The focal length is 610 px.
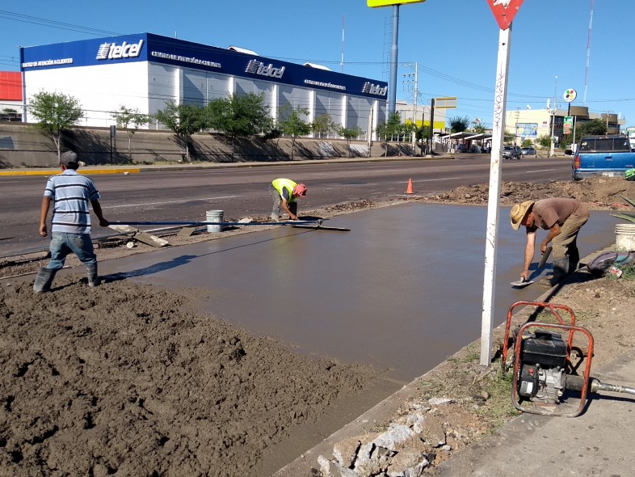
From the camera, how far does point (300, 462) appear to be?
351 centimetres

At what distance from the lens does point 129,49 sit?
49.1 m

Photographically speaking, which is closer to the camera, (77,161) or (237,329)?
(237,329)

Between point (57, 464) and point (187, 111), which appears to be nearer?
point (57, 464)

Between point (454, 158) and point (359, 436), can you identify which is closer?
point (359, 436)

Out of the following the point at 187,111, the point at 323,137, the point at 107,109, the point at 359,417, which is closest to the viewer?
the point at 359,417

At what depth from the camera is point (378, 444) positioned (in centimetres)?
343

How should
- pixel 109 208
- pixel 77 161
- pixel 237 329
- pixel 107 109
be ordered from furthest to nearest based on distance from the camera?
1. pixel 107 109
2. pixel 109 208
3. pixel 77 161
4. pixel 237 329

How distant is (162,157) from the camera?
41778 mm

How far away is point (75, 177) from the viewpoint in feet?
22.2

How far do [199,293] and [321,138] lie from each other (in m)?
55.5

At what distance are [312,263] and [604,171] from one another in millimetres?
18383

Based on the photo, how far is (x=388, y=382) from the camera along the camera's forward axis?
186 inches

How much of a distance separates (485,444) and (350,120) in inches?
2804

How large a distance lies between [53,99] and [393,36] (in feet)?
153

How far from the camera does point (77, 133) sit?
120 ft

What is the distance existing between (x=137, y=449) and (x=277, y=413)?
3.20ft

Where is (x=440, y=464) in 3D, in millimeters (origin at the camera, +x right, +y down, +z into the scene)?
(695, 1274, 3441)

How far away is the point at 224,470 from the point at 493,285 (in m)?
2.47

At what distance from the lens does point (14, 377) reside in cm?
438

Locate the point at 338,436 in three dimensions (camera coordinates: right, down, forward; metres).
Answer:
(0.13, 1.23, 3.78)

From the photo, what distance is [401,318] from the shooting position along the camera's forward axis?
632cm

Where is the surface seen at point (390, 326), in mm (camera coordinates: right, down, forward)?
(726, 871, 6060)
